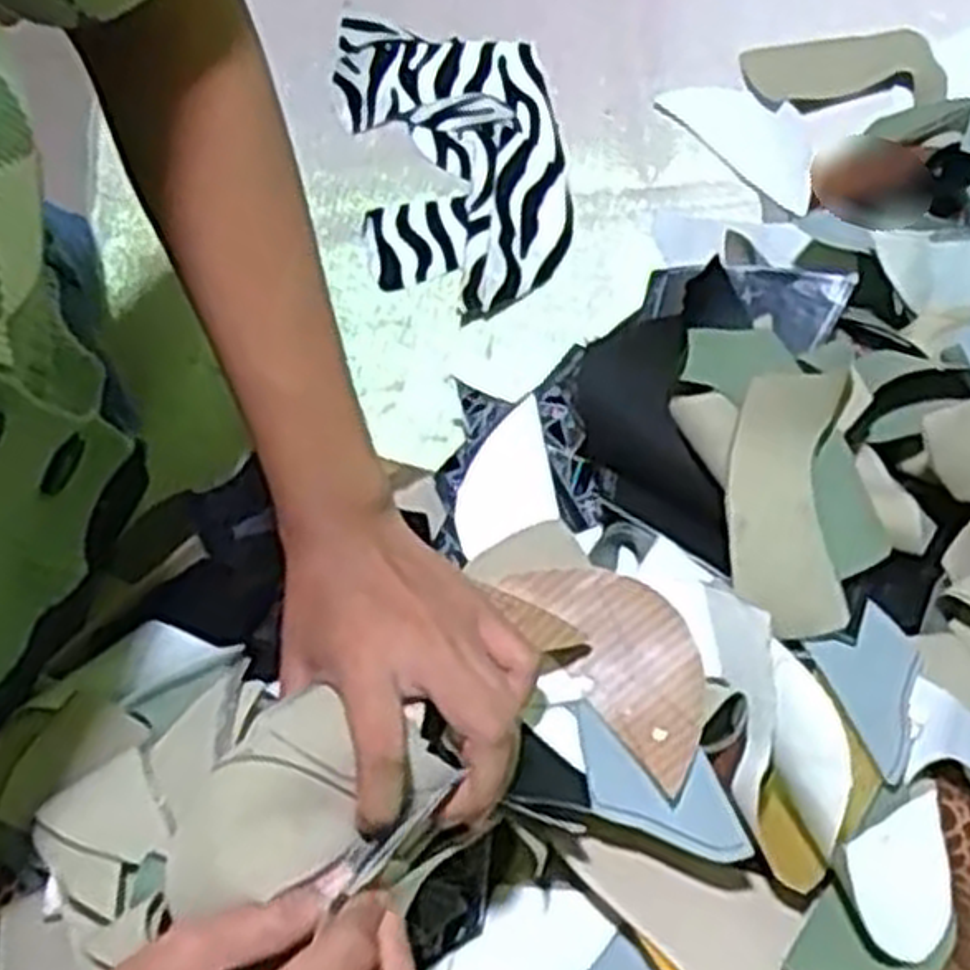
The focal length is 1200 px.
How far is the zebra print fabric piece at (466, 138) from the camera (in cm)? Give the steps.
Edges: (408, 32), (466, 325)
True span ~ 17.3 cm
Apparent span = sqrt((466 - 408)**2 + (325 - 32)**2) = 299 px
Depth = focal length * true span / apparent span = 1200 * 17.3 / 299 = 69.4 cm
